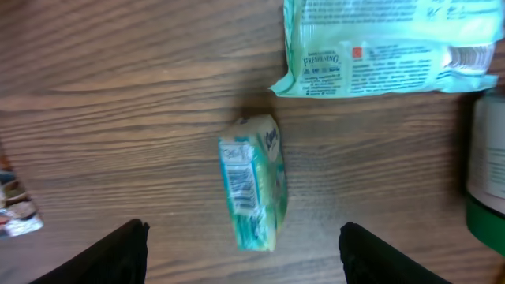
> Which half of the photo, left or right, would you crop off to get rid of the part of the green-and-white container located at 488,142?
right
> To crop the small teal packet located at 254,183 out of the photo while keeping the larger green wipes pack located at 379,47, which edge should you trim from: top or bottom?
bottom
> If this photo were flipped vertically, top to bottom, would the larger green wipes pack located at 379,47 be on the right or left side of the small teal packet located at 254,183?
right
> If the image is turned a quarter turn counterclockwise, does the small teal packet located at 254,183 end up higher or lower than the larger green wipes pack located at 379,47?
lower
